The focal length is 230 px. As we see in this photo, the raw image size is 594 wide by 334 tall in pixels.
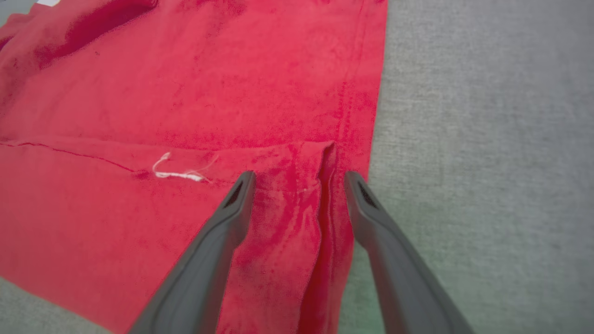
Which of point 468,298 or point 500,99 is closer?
point 468,298

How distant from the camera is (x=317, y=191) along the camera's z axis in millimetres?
105

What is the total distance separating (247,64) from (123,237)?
123 mm

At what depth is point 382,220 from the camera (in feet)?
0.25

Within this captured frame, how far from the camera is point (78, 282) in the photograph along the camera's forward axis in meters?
0.11

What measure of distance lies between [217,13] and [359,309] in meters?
0.20

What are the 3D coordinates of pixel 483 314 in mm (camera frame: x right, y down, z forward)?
(72, 58, 83)

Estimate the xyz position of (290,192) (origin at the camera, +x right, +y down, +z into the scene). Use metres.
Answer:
(-0.003, 0.013, 0.109)

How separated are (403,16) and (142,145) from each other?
180 mm

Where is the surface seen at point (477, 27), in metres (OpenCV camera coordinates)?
(0.108, -0.082, 0.129)

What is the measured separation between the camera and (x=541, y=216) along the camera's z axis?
0.09 metres

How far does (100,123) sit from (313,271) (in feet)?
0.54

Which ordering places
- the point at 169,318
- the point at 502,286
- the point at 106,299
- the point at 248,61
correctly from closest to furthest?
the point at 169,318 → the point at 502,286 → the point at 106,299 → the point at 248,61

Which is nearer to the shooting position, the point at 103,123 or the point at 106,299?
the point at 106,299

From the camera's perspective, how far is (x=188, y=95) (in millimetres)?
142

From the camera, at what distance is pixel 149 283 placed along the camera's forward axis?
106 millimetres

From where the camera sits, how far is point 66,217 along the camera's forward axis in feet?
0.41

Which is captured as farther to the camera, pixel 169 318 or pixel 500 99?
pixel 500 99

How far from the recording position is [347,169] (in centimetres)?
10.7

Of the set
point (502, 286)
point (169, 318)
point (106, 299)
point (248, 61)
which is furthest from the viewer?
point (248, 61)

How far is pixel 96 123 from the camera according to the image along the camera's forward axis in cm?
14.8

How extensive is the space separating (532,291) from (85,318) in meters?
0.20
